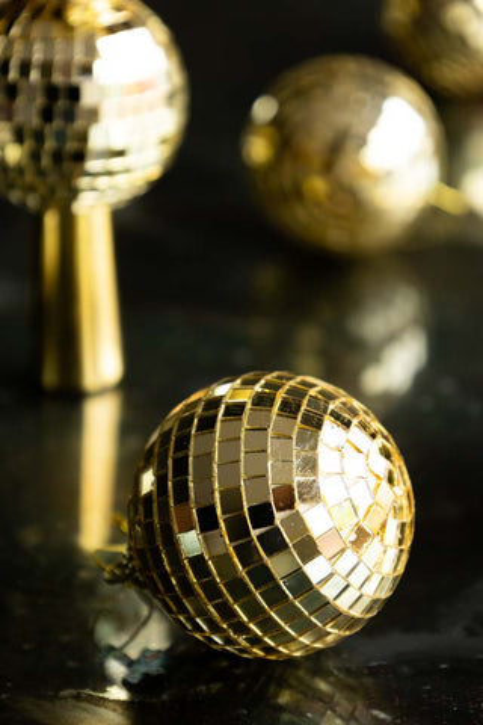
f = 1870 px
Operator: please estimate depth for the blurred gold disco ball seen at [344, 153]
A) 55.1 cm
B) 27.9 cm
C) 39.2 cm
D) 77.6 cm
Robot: A) 55.1 cm
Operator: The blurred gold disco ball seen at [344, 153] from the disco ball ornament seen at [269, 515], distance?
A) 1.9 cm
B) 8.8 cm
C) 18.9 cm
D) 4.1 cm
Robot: C) 18.9 cm
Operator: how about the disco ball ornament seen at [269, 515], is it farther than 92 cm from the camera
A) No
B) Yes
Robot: A) No
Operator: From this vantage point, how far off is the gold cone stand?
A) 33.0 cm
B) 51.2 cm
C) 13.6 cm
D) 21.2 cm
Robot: B) 51.2 cm
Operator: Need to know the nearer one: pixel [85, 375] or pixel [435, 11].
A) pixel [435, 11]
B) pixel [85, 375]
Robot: B) pixel [85, 375]
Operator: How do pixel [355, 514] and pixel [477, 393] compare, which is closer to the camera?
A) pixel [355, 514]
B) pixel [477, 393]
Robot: A) pixel [355, 514]
